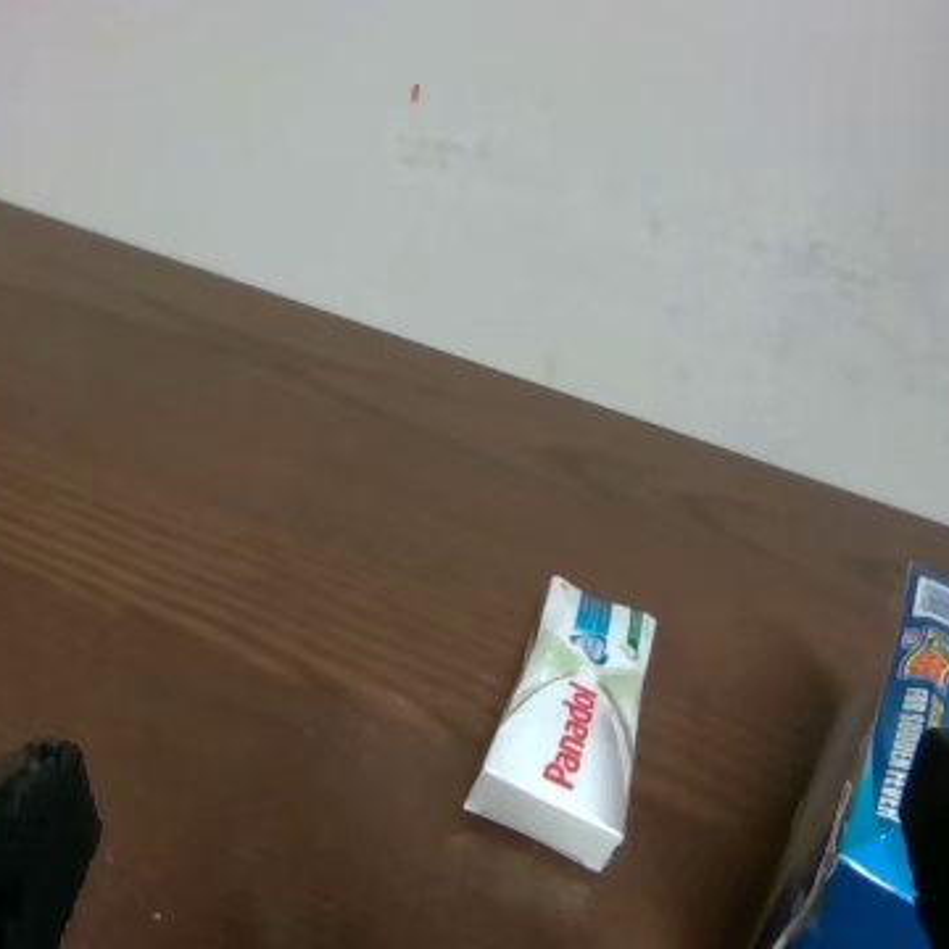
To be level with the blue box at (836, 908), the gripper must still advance 2.4 in.
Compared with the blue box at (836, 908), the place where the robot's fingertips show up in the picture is higher.
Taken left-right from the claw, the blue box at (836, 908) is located 3.3 in right.
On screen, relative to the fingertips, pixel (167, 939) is lower.
